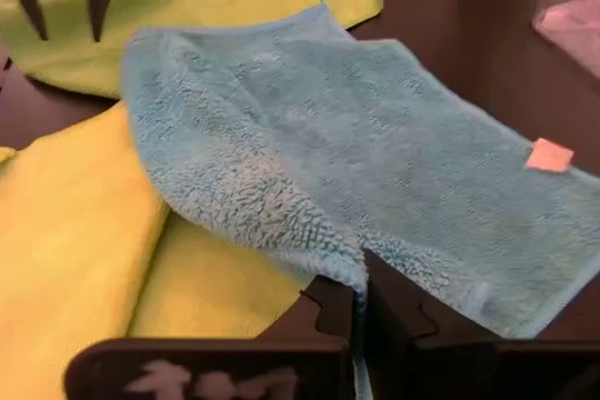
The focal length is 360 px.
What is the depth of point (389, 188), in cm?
20.6
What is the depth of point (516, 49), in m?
0.277
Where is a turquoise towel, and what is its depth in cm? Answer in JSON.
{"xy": [313, 150], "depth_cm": 22.5}
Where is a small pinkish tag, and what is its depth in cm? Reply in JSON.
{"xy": [551, 156], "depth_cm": 20.9}
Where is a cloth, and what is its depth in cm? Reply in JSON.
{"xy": [75, 62], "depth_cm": 28.4}
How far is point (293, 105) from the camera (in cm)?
24.5
